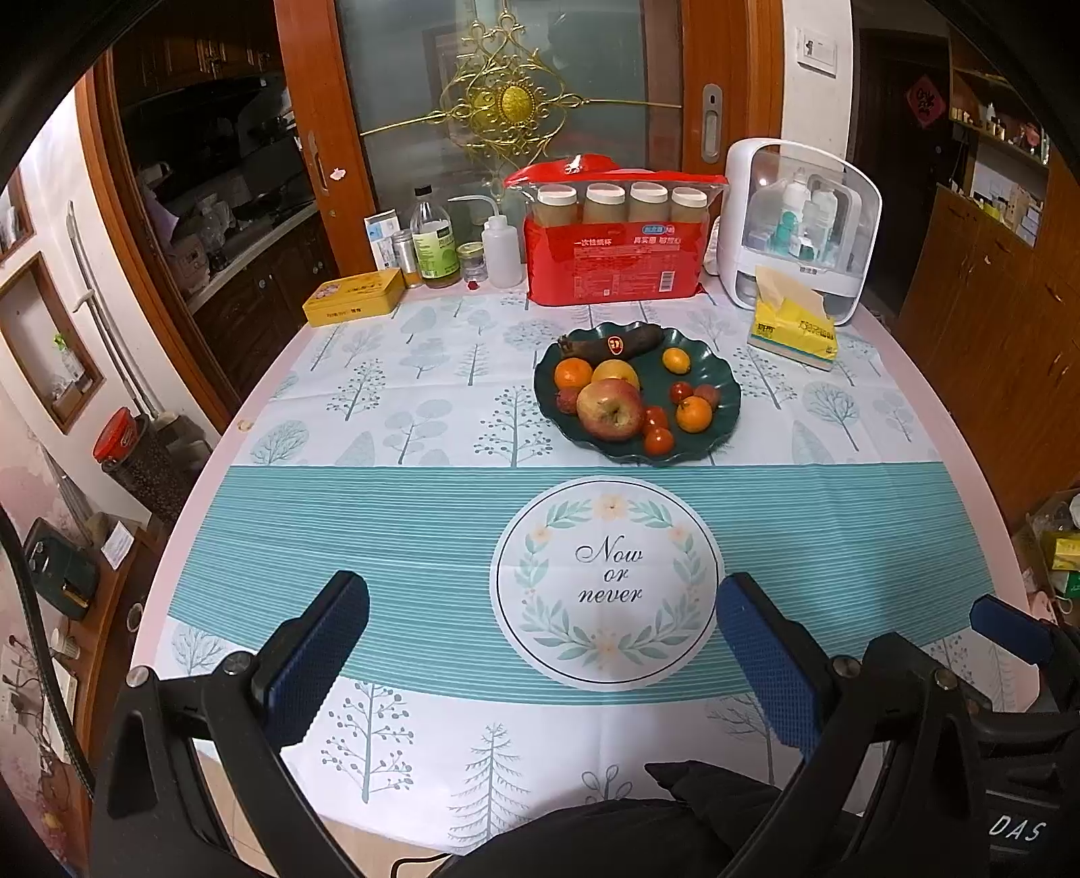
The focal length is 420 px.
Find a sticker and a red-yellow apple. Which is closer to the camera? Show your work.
Sticker: pixel (605, 571), depth ≈ 34.2 cm
Red-yellow apple: pixel (609, 406), depth ≈ 38.5 cm
Comparison: 34.2 < 38.5
Closer to the camera: sticker
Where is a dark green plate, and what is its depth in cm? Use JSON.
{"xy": [707, 367], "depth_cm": 48.3}
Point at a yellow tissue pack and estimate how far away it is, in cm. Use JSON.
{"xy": [793, 327], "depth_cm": 47.9}
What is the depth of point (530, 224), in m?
0.514
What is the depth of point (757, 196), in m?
0.467
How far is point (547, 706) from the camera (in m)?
0.272
